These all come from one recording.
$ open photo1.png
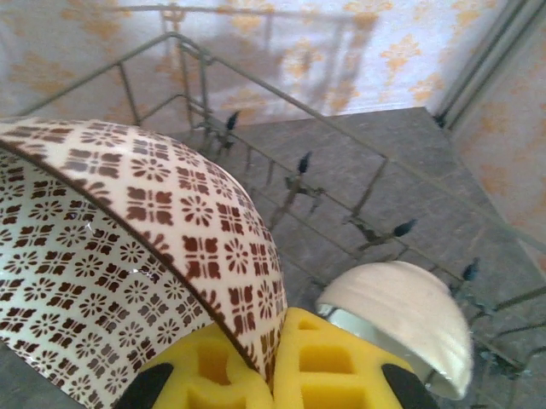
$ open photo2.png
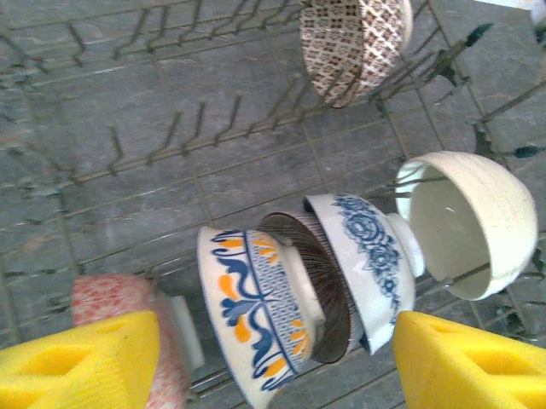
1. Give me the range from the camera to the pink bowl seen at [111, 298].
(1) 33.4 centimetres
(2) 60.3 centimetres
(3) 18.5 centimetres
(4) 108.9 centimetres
3
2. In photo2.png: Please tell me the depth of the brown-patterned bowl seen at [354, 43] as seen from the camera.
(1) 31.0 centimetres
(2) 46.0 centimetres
1
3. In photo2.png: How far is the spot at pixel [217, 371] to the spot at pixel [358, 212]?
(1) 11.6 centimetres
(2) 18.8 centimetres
2
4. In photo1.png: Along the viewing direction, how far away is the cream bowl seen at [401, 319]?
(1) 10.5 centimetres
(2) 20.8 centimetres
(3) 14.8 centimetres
2
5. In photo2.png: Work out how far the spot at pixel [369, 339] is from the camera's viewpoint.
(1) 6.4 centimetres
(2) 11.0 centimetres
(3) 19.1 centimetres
3
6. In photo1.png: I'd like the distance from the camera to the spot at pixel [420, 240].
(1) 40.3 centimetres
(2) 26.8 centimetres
1
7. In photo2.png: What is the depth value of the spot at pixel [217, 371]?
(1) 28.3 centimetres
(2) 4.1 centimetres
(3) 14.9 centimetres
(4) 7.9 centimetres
1
